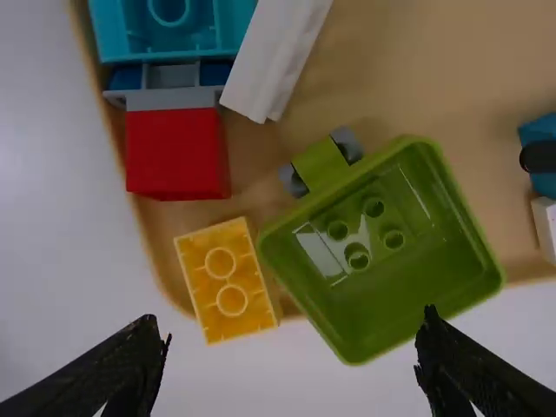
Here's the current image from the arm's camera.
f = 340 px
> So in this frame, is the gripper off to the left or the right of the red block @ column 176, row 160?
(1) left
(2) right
2
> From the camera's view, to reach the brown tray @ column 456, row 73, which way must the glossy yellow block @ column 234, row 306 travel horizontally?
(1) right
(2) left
1
